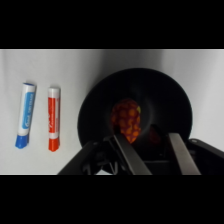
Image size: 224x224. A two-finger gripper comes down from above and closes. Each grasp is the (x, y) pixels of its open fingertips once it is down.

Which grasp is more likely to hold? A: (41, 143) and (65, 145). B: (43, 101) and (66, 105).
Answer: B

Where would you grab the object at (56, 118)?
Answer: [[44, 119], [65, 121]]

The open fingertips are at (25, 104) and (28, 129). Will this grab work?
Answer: No

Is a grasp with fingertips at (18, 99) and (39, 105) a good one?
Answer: Yes

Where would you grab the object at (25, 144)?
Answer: [[15, 114], [38, 119]]

